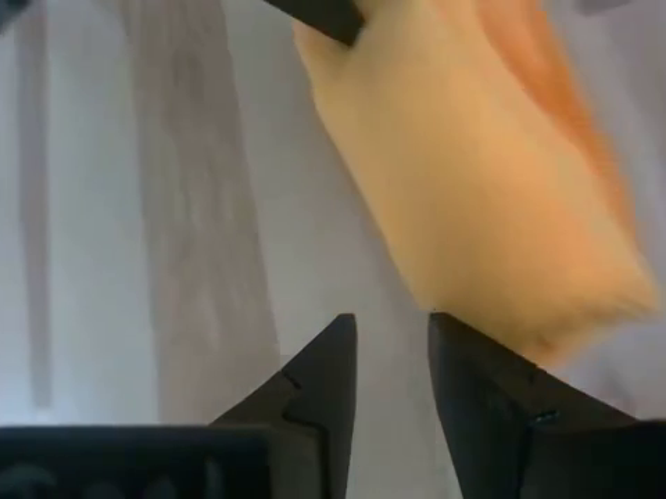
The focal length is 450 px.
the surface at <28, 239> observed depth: 19.2 centimeters
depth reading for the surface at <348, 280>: 15.1 centimeters
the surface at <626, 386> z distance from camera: 12.2 centimeters
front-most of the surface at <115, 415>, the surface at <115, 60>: the surface at <115, 415>
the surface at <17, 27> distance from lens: 23.1 centimeters
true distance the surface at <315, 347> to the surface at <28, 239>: 16.6 centimeters
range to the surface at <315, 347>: 8.4 centimeters
